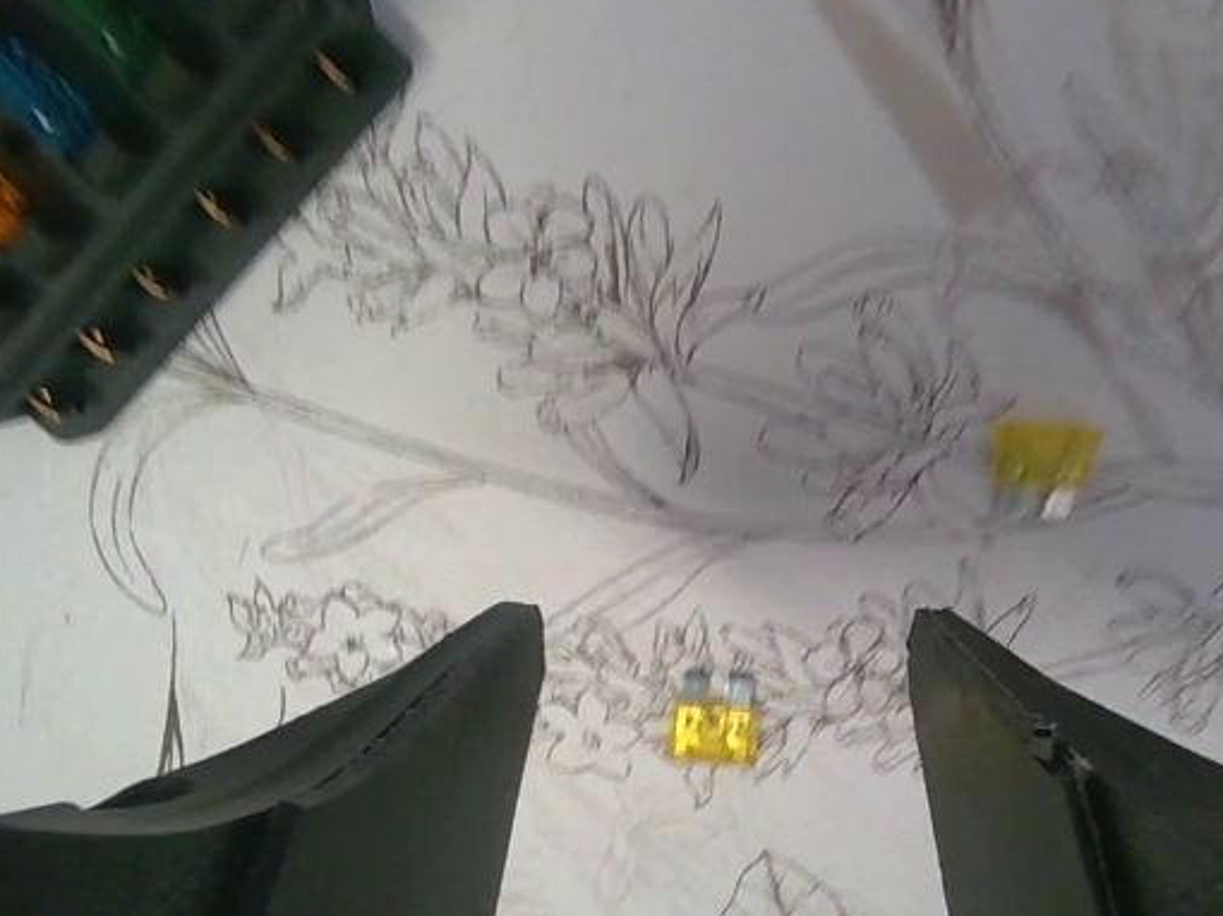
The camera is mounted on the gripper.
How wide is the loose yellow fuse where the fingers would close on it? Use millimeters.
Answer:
about 18 mm
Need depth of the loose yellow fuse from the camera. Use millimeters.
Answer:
about 196 mm
